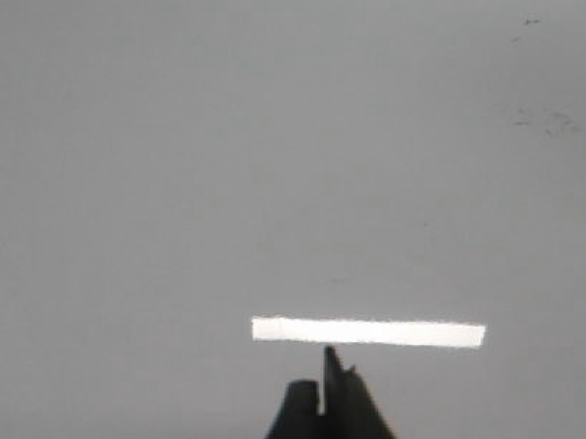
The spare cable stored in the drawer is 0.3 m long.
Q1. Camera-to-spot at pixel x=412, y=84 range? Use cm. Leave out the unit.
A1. 35.4

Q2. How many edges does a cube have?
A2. A cube has 12 edges.

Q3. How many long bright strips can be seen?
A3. Just one

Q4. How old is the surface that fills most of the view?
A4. Can't tell from the photo

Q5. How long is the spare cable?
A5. The spare cable is 0.3 m long.

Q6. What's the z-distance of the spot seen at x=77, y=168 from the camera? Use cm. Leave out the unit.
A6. 35.4

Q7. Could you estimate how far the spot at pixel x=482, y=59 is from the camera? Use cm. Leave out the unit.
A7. 35.5

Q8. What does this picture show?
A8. It shows a mostly bare, plain grey surface with a long, bright white strip, some faint dark marks at the upper right, and a blurry dark pointed shape at the bottom edge.

